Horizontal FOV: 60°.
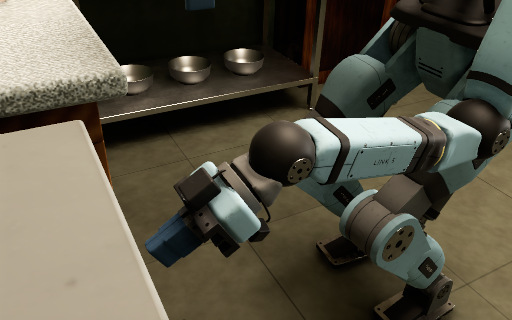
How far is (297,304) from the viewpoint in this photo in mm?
1360

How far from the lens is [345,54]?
108.77 inches

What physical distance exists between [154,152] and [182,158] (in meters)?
0.14

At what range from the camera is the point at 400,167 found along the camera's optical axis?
1.994 feet

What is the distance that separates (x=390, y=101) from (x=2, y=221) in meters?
1.01

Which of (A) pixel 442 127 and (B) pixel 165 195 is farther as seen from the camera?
(B) pixel 165 195

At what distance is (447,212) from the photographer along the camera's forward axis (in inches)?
69.15

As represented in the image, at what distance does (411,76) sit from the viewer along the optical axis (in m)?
1.17

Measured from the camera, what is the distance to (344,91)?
113.7 centimetres

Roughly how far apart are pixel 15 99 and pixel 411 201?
0.75 metres

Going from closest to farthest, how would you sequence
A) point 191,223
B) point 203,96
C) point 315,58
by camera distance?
point 191,223, point 203,96, point 315,58

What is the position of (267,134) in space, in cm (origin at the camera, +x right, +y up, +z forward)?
(1.3, 2.8, 49.1)

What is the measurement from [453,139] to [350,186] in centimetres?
66.7

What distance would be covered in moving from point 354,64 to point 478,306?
850 mm

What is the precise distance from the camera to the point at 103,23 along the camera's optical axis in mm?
2333

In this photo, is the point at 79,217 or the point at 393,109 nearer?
the point at 79,217

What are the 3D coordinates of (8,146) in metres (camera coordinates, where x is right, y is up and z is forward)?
(-0.266, 0.015, 0.479)

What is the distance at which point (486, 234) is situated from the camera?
1.65 meters

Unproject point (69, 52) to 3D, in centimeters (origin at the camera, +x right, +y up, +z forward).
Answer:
(-26.9, 15.5, 64.1)

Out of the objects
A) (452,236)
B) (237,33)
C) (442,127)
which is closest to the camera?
(442,127)

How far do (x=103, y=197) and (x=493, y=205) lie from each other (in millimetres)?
1783

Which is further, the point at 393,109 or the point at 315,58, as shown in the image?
the point at 393,109

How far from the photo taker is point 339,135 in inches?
20.48
